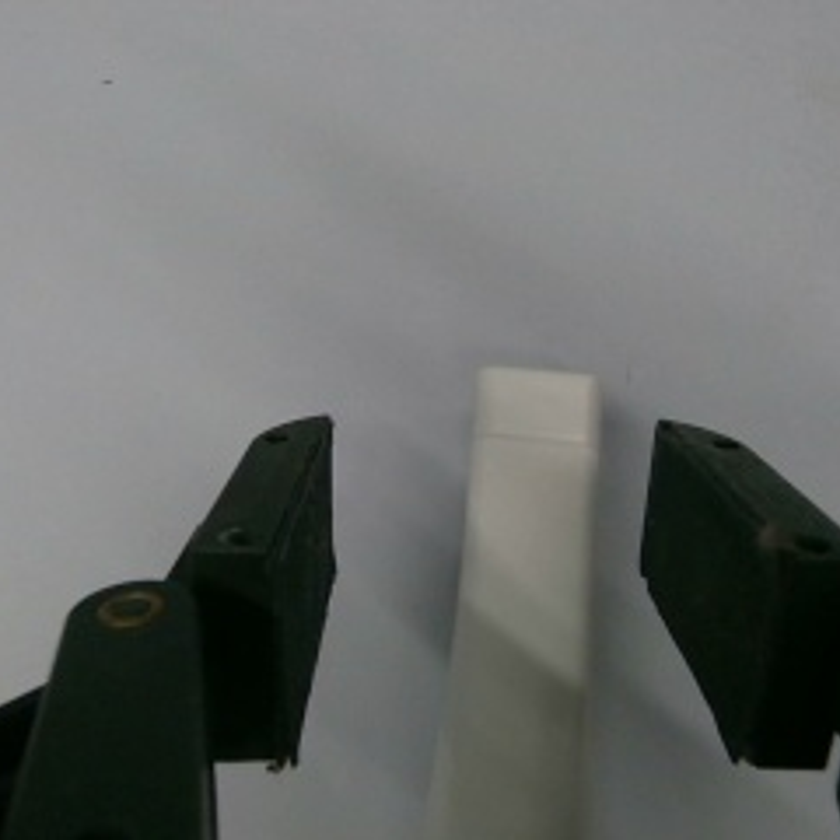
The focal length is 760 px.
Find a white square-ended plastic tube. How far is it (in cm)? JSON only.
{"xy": [512, 743], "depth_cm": 10.5}
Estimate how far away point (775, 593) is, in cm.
7.0
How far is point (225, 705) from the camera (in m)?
0.07
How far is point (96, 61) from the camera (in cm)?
16.2
